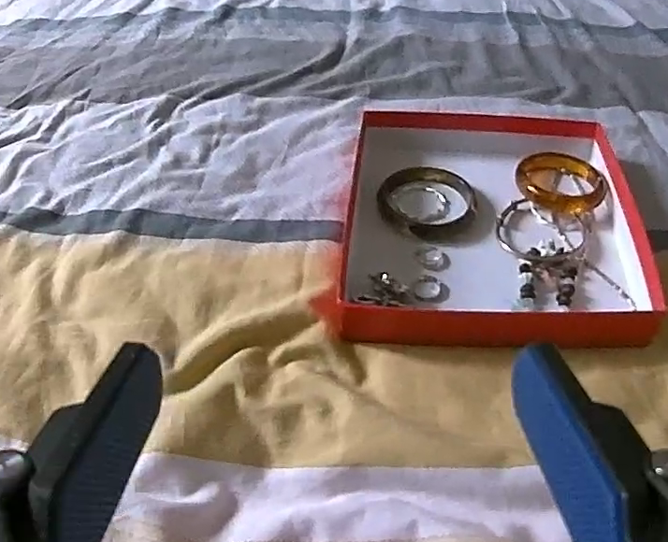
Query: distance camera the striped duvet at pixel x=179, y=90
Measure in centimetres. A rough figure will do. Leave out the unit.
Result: 56
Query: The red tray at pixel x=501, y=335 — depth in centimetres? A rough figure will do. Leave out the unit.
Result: 33
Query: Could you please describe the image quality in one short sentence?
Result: The image is somewhat soft and grainy, but the main objects are still recognisable.
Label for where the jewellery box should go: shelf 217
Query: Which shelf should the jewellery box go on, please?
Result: Shelf 217
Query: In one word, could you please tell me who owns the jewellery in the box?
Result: Unknown
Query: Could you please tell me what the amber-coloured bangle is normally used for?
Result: Wearing on the wrist
